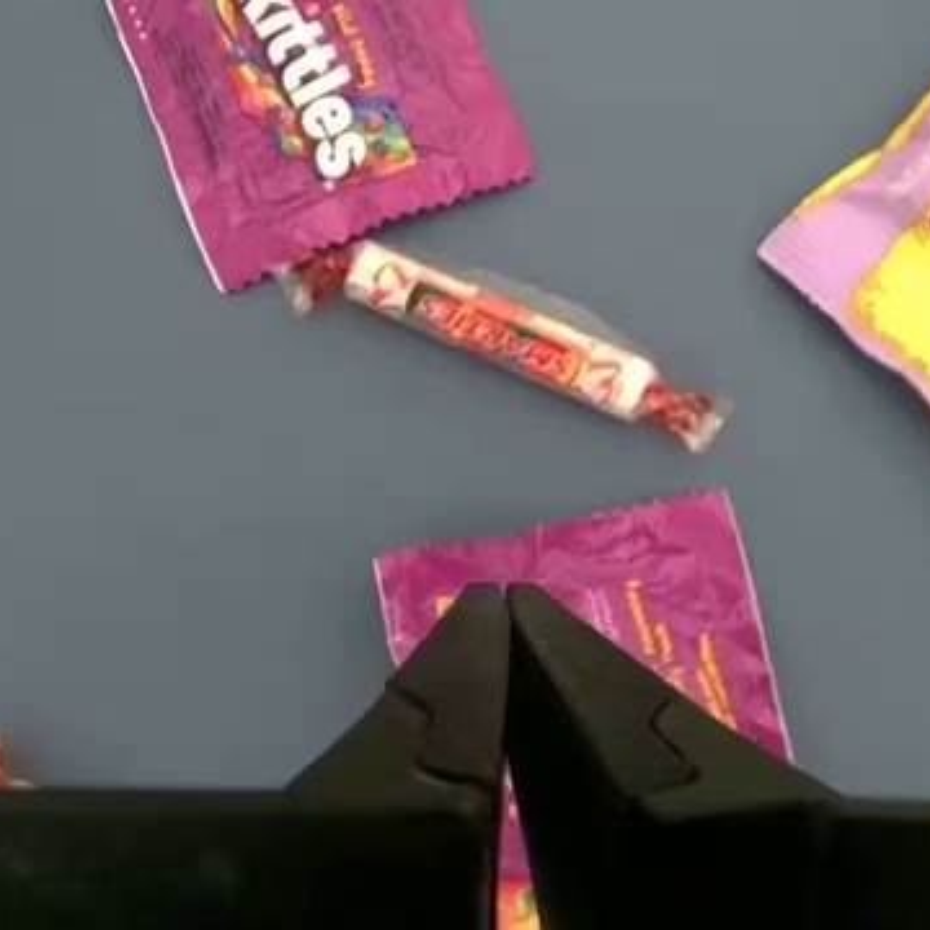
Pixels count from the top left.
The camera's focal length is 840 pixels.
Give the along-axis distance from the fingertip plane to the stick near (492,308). Around 2.7 inches forward.
